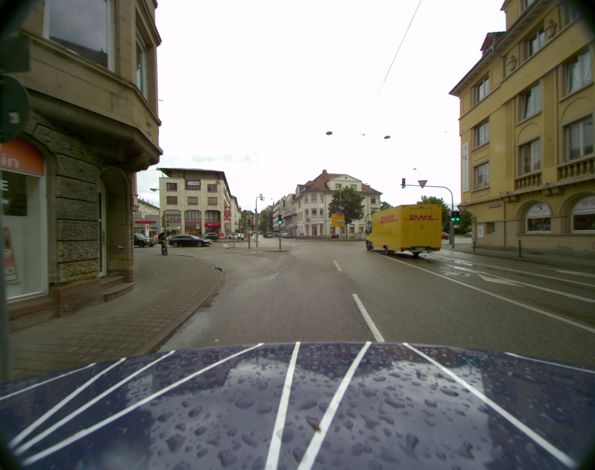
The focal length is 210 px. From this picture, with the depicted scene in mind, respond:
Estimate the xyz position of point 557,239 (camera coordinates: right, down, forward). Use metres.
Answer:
(13.62, 0.09, 11.02)

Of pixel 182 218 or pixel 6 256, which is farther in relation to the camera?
pixel 182 218

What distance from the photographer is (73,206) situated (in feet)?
12.7

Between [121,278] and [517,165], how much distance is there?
20.4 m

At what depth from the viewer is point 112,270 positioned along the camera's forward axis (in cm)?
540

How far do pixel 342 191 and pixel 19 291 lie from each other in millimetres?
41430

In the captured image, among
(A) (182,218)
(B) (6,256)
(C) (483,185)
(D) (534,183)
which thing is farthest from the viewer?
(A) (182,218)

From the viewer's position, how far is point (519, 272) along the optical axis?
24.1ft

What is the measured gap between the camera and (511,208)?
13613 millimetres

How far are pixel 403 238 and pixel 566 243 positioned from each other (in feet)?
27.2

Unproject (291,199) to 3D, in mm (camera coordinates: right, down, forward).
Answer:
(-2346, -13245, 72718)

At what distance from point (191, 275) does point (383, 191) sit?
52.3 metres

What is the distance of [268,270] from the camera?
9.07 metres

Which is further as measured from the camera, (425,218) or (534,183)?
(534,183)

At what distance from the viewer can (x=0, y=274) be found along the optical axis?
133 inches

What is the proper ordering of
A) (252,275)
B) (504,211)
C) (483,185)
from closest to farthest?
(252,275) → (504,211) → (483,185)

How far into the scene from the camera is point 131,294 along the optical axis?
5.57 metres

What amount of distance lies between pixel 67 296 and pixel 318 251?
13.8 metres

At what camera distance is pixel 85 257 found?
4085 millimetres

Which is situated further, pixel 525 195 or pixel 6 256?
pixel 525 195

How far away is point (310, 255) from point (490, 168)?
14682 millimetres

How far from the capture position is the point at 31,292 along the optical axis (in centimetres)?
361

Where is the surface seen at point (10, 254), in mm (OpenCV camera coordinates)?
(-4943, 291, 3588)
